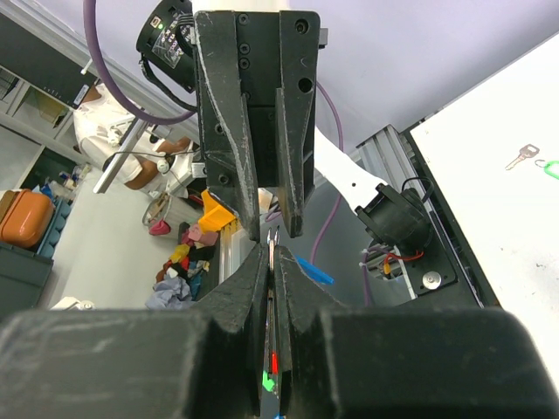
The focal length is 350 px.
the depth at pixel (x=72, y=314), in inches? 1.3 inches.
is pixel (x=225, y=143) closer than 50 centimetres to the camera Yep.
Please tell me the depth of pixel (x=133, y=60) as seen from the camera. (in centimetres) 61.5 centimetres.
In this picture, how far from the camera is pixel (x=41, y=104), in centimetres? 253.7 centimetres.
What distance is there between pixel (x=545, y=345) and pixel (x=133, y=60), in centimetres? 75.9 centimetres.
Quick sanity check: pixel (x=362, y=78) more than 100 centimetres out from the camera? Nope.
